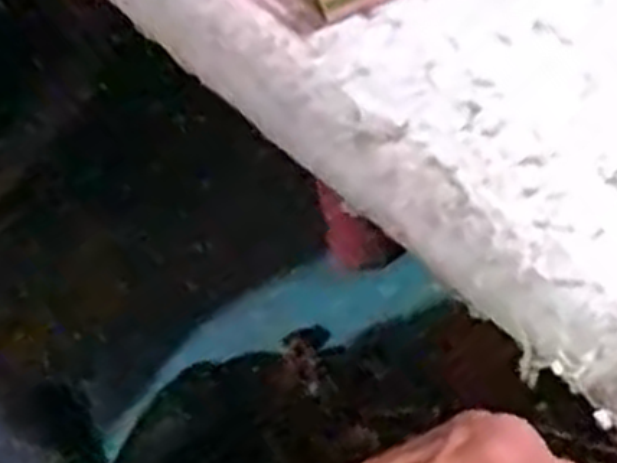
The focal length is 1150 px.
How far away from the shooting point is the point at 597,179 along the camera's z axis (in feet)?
1.27

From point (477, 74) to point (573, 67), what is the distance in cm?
3.5

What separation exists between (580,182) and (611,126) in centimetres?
2.6

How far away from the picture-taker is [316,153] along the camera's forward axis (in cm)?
42.4

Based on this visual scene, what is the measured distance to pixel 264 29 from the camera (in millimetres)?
438

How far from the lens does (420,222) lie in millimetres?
397

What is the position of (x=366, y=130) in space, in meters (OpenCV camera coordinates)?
(0.021, -0.036, 0.413)

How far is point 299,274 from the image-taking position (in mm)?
917

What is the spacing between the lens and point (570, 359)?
0.37 meters

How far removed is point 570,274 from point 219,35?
16.4 cm

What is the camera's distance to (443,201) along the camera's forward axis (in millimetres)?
396

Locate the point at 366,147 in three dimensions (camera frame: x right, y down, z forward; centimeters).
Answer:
(2.1, -3.0, 41.3)

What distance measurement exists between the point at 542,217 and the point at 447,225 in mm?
33

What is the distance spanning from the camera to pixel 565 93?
40.7cm

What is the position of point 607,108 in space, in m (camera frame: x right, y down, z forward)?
(0.106, -0.044, 0.403)

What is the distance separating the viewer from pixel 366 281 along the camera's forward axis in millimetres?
913
